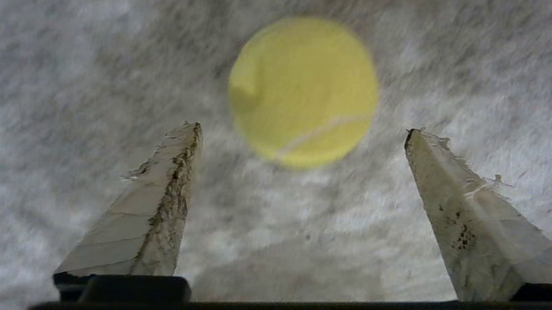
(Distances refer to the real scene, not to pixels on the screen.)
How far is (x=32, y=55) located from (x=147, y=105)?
0.185ft

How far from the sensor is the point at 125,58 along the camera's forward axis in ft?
0.486

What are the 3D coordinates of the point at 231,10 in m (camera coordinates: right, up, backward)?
(-0.021, 0.068, -0.136)

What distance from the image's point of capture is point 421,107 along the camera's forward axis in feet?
0.587

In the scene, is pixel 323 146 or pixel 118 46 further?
pixel 118 46

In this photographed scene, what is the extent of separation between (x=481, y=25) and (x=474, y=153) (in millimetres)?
99

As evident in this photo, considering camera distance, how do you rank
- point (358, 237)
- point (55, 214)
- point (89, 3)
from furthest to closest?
point (358, 237) > point (55, 214) > point (89, 3)

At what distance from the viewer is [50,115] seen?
0.168m

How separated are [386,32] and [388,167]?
0.101 meters

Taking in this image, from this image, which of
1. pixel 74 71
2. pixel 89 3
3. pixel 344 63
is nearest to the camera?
pixel 344 63

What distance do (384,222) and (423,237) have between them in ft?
0.182

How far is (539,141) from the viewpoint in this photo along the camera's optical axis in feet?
0.675

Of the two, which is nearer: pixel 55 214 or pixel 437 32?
pixel 437 32

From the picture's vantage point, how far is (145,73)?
6.07 inches

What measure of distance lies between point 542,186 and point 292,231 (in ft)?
0.711

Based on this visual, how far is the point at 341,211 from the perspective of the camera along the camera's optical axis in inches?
9.72

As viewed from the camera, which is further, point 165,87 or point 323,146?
point 165,87

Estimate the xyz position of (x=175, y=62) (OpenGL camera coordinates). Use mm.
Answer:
(-52, 48, -151)

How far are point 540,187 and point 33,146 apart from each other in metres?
0.382

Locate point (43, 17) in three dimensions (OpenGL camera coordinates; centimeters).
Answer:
(-10.6, 6.3, -13.3)

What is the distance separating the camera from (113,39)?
142mm

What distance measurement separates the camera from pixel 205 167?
20.3 cm

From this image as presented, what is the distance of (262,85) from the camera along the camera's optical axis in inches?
4.28
